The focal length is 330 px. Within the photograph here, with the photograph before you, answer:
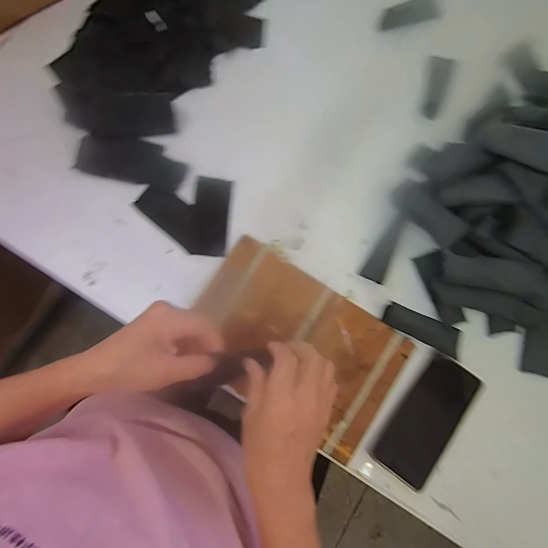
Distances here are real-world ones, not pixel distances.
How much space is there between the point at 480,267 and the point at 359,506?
104.5 cm

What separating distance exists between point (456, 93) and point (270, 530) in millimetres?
623

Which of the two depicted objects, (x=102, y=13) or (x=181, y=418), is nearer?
(x=181, y=418)

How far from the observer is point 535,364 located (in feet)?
1.43

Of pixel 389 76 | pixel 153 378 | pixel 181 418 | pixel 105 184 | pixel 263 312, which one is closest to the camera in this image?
pixel 153 378

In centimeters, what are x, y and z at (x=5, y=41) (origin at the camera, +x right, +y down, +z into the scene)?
(-44.1, -38.1, 53.7)

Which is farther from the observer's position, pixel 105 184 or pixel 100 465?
pixel 105 184

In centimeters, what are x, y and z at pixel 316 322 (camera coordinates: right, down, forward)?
(5.6, 6.4, 42.8)

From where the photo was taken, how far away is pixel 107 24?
0.46m

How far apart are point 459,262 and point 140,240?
42.7 centimetres

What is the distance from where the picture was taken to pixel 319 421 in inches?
10.53

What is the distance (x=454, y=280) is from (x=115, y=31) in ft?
1.88

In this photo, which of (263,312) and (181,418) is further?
(263,312)

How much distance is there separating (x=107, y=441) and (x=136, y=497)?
2.92 inches

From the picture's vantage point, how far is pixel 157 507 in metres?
0.25

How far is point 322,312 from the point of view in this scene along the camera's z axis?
430 millimetres

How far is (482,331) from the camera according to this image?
1.465 ft

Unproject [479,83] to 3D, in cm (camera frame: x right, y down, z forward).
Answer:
(32.0, -29.6, 52.7)

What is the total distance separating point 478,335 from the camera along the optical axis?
17.46 inches

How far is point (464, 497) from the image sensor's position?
0.41 meters

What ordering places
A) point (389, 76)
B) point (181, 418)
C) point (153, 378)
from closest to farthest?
point (153, 378) → point (181, 418) → point (389, 76)

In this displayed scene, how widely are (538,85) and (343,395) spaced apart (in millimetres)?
538

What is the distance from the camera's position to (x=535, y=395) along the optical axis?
42.5 cm
